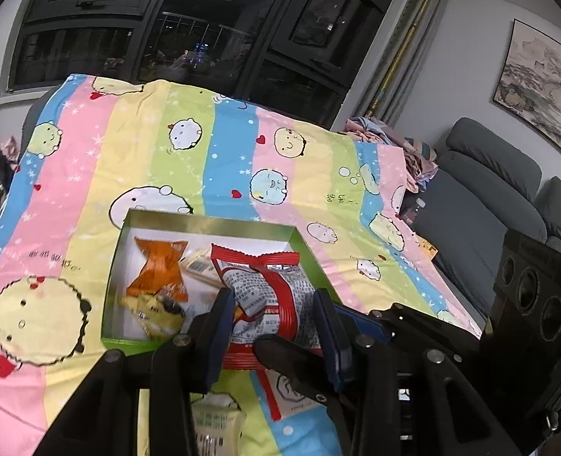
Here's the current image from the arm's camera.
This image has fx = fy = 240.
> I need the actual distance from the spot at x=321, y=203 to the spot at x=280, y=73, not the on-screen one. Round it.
Looks like 35 inches.
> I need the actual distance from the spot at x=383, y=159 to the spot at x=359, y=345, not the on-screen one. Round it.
Looks like 33 inches.
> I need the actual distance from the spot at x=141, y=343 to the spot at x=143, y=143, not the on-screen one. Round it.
Looks like 16 inches.
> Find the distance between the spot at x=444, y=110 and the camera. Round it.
The camera is 41 inches from the spot at x=444, y=110.
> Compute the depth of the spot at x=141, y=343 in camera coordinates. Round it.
The camera is 6 inches from the spot at x=141, y=343.
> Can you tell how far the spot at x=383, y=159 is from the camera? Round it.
31 inches or so.
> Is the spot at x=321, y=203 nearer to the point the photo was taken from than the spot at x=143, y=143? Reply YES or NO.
NO
